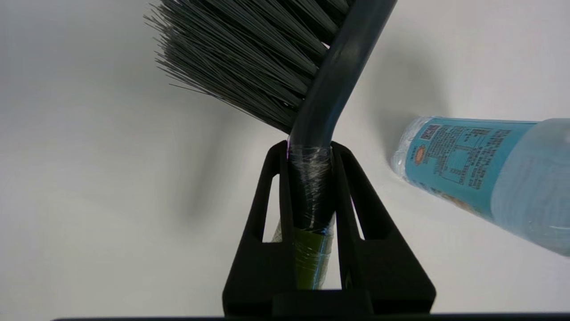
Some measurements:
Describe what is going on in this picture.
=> A black gripper at the bottom of the view is closed around the handle of a dark brush with stiff bristles. To the right is a clear bluish bottle with a blue printed label. Both are seen against a plain, pale surface.
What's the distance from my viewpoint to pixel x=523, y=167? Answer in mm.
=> 130 mm.
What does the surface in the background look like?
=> It is a plain, smooth, whitish-grey surface.
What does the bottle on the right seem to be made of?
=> It seems to be made of clear plastic.
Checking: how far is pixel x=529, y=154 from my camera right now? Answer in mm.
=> 129 mm.
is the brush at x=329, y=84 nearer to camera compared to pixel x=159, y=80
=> Yes.
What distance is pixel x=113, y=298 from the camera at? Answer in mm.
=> 231 mm.
